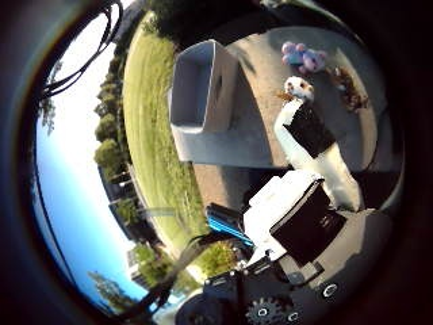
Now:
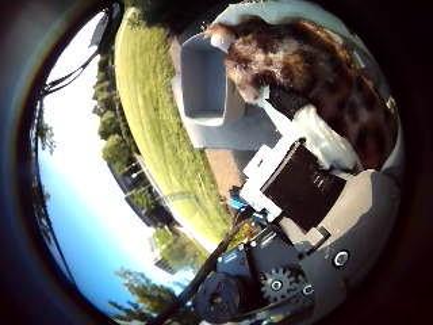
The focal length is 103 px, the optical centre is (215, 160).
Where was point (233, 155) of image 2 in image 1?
[221, 174]
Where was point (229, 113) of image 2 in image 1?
[211, 122]
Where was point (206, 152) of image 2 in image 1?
[194, 169]
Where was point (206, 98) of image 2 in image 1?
[195, 109]
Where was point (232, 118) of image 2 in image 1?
[214, 129]
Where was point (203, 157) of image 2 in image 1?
[191, 174]
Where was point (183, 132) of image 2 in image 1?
[175, 146]
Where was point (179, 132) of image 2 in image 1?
[171, 145]
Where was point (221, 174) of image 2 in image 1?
[207, 193]
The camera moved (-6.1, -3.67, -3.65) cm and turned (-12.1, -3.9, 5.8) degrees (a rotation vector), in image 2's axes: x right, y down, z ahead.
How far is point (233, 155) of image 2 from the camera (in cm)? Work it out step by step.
Match in image 1: (221, 174)
Lens distortion: small
Corrected for the turn = (221, 174) rotated by (12.1, 3.9, -5.8) degrees = (228, 151)
Shift in x = 228 − 233 = -5 px, too small to triangulate
Depth by eye ≈ 135.8 cm
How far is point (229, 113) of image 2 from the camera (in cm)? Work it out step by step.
Match in image 1: (211, 122)
Lens distortion: small
Corrected for the turn = (211, 122) rotated by (12.1, 3.9, -5.8) degrees = (213, 95)
Shift in y = 95 − 113 = -18 px
Pixels from centre = 95 − 160 = -65 px
Depth = (focal length × move down − pixels from centre × move ahead) / shift = (103 × (-3.67) − (-65) × (-3.65)) / (-18) = (-378.01 − 237.25) / (-18) = -615.26 / (-18) = 34.2 cm
